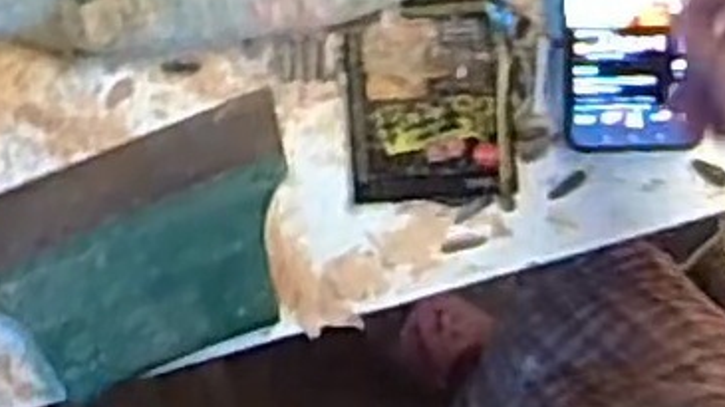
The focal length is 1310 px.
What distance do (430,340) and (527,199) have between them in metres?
0.63

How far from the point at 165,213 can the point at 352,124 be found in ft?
0.38

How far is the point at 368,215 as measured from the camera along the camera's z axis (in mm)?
736

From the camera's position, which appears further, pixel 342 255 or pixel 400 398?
pixel 400 398

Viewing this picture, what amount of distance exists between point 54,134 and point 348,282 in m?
0.19

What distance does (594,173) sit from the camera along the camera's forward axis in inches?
28.86

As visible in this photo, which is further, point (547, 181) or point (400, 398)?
point (400, 398)

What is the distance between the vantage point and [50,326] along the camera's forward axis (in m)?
0.72

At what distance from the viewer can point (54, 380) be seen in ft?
2.38

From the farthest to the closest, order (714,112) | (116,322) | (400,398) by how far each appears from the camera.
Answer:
(400,398) > (116,322) > (714,112)

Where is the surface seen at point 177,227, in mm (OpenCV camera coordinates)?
(-102, 13, 724)

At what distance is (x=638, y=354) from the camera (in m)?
0.83

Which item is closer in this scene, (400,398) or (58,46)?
(58,46)

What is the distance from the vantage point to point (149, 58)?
0.74 m

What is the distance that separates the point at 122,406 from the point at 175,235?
453 mm

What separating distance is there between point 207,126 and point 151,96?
0.04 m

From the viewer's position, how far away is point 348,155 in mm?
736

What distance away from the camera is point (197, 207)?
727mm

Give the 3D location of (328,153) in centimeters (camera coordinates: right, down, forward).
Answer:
(-1.9, -2.8, 73.7)

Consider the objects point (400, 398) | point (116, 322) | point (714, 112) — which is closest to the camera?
point (714, 112)

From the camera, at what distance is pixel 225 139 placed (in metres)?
0.74

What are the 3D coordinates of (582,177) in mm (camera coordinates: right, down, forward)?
(123, -14, 730)

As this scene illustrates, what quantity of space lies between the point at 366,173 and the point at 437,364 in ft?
2.11
